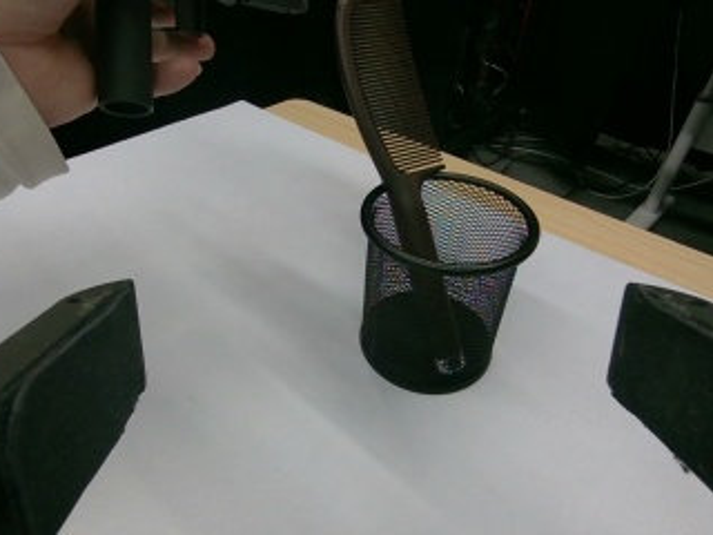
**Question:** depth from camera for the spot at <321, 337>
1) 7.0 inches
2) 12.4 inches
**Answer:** 2

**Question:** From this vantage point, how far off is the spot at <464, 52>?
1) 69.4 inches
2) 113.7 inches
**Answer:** 1

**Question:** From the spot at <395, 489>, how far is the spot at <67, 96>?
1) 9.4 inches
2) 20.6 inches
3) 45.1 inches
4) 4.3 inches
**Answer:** 1

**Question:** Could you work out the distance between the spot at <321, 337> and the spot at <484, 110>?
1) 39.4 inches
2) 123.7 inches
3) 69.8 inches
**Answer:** 3

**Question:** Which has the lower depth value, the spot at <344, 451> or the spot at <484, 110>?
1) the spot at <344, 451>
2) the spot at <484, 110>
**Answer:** 1

